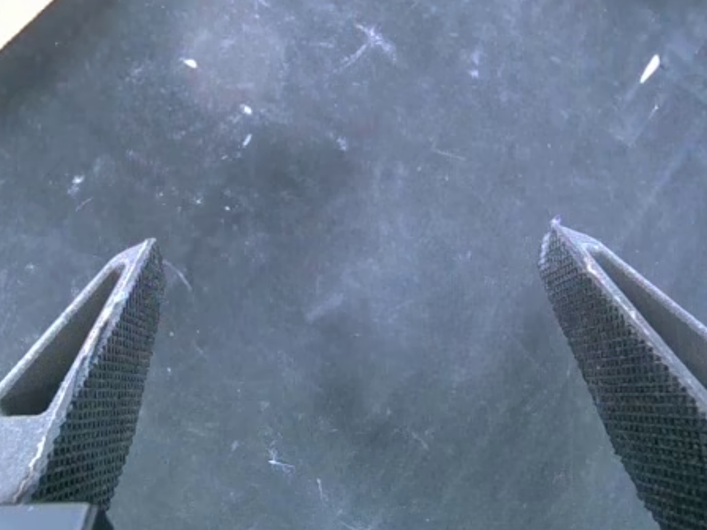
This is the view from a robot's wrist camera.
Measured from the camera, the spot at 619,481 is 26.4cm away.
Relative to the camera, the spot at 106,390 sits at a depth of 8.6cm.
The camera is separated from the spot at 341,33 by 26.9cm.
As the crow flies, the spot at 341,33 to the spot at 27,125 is 16.2cm.
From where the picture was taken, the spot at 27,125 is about 22.3cm away.
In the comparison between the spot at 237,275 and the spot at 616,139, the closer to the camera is the spot at 237,275.
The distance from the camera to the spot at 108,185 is 22.8cm.
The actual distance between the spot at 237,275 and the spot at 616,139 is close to 22.4cm.
